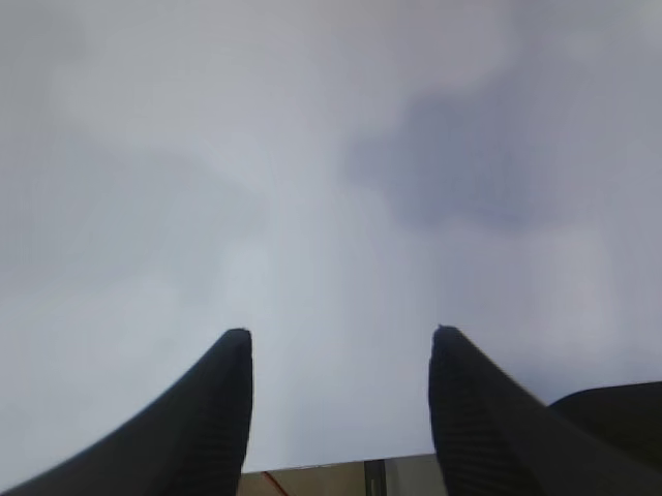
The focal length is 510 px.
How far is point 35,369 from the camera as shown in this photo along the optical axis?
0.844 feet

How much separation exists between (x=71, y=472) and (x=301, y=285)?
0.620ft

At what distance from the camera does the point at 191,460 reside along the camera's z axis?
0.074 metres

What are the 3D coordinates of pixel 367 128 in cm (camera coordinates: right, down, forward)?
(1.8, -5.0, 24.8)

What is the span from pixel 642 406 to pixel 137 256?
26.2 cm

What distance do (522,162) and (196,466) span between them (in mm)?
217

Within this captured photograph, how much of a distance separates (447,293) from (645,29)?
0.519 feet

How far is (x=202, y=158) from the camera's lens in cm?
25.0

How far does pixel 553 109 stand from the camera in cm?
24.7

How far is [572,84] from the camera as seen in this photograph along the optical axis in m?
0.247

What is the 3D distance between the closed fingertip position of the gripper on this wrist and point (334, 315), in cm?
13.4

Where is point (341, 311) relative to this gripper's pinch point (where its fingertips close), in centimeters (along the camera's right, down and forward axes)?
(0.3, 0.8, 13.4)

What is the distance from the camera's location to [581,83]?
24.7 cm

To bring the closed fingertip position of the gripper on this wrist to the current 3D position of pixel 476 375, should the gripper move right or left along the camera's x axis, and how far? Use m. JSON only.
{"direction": "right", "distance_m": 0.024}

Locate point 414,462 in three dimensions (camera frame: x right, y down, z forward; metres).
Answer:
(0.043, 0.121, 0.267)

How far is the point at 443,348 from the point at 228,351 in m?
0.044

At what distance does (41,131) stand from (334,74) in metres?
0.145

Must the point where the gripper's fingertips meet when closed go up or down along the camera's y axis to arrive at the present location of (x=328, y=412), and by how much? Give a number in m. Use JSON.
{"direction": "down", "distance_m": 0.060}

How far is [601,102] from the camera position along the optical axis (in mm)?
247

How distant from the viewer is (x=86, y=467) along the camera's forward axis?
67 millimetres

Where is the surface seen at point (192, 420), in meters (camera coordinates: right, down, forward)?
(-0.022, 0.029, 0.080)

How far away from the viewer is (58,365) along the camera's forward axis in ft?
0.843
